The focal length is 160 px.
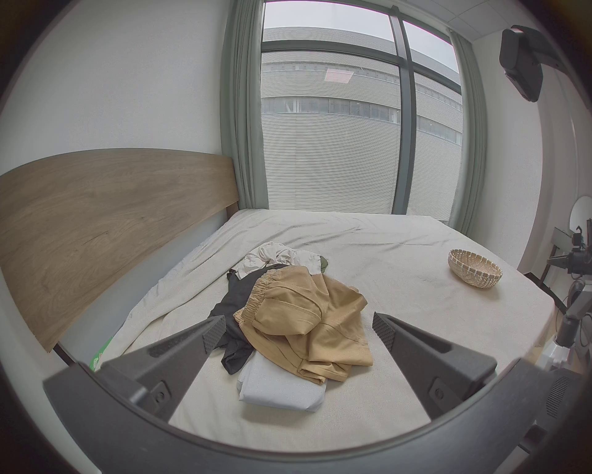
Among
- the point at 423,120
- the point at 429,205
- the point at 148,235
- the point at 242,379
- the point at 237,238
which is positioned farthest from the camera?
the point at 429,205

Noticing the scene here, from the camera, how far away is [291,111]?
3.949 ft

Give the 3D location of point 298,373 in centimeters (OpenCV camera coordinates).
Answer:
(0.7, 25.2, 23.9)

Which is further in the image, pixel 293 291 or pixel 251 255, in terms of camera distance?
pixel 251 255

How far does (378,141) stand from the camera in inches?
50.41

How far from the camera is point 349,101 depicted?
114.1 centimetres

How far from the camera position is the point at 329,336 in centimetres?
29.1

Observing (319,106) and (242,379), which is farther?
(319,106)

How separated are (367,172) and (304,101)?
2.886ft

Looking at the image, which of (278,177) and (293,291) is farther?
(278,177)

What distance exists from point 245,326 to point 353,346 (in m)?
0.24

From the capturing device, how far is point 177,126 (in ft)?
1.99

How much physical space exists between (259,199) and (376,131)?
50.35 inches

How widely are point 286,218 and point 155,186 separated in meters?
0.85

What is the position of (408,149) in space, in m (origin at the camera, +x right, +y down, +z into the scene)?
(1.067, -0.826, 1.187)

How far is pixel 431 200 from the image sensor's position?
1.35m

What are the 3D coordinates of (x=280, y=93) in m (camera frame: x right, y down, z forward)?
(-0.136, -1.301, 1.138)

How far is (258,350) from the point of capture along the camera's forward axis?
270 millimetres

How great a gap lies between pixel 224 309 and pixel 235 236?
0.56 meters

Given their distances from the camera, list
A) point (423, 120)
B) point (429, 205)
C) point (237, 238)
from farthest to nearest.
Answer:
point (429, 205) → point (423, 120) → point (237, 238)

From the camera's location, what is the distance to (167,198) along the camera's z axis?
21.96 inches

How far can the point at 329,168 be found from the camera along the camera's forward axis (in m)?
1.39

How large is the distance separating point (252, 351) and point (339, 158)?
59.90 inches
